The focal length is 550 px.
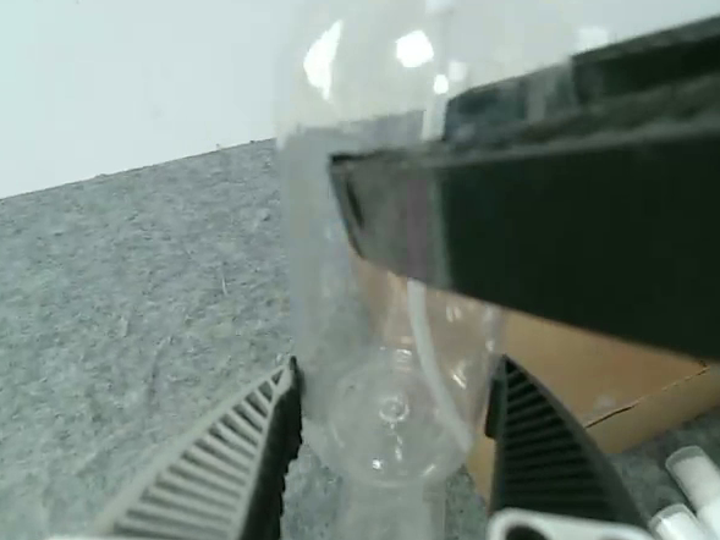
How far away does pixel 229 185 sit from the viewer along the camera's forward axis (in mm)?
378

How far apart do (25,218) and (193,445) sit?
0.341 meters

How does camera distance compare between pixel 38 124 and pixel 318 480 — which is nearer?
pixel 318 480

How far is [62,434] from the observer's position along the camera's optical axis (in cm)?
24.7

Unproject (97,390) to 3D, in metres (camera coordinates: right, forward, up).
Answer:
(-0.124, 0.262, -0.057)

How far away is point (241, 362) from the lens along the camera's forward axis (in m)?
0.269

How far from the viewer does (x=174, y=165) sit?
0.399 m

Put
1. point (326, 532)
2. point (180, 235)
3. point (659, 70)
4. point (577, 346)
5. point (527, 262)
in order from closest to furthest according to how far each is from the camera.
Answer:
point (527, 262)
point (659, 70)
point (326, 532)
point (577, 346)
point (180, 235)

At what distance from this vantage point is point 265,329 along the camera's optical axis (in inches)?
11.18

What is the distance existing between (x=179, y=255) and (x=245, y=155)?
0.108 meters

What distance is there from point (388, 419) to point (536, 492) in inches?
1.80

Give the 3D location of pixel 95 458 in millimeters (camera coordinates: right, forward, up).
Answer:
(-113, 238, -81)

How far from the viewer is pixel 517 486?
0.083 metres

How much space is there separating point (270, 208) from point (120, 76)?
0.156 metres

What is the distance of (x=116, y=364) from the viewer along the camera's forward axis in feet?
0.895

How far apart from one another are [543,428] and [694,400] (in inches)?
7.54

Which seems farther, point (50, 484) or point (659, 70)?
point (50, 484)

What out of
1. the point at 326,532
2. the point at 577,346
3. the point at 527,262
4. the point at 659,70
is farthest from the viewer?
the point at 577,346

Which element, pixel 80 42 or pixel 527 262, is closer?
pixel 527 262

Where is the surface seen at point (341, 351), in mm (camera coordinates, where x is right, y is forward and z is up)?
(-4, 127, -19)

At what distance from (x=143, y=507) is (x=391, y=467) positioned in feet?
0.193

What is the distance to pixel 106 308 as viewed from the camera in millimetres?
300

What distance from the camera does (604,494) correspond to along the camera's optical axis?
0.081 m
